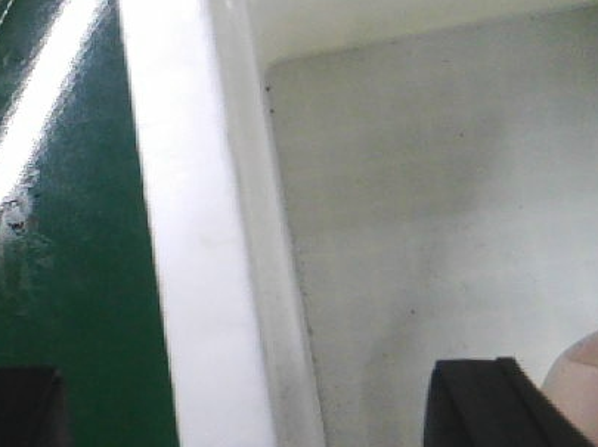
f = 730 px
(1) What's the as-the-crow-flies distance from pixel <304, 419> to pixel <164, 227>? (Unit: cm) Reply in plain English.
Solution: From pixel <304, 419> to pixel <164, 227> it is 4.3 cm.
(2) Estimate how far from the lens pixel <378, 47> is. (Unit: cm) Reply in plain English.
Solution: From the lens, pixel <378, 47> is about 32.6 cm away.
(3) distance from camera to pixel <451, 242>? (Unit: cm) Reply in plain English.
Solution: The estimated depth of pixel <451, 242> from the camera is 32.2 cm.
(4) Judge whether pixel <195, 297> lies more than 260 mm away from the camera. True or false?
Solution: False.
